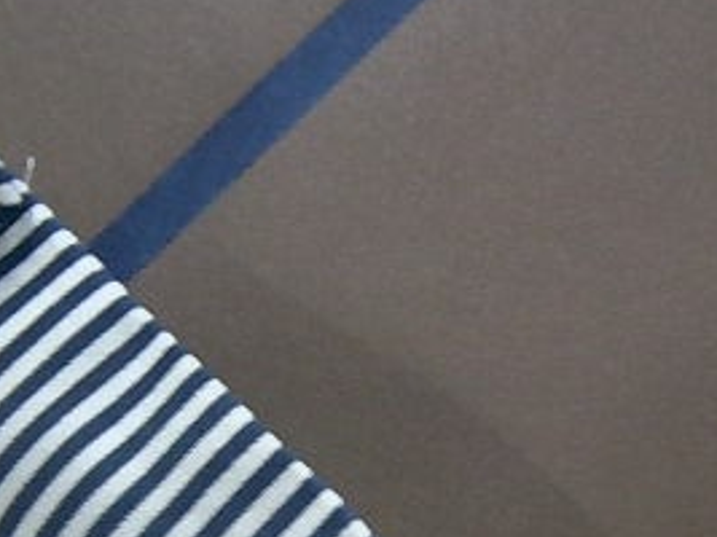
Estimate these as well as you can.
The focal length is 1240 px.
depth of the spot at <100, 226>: 219 millimetres
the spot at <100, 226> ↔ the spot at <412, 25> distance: 62 millimetres
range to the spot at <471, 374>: 195 millimetres
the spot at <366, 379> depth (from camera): 200 millimetres
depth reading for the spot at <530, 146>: 202 millimetres
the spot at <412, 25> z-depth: 213 millimetres
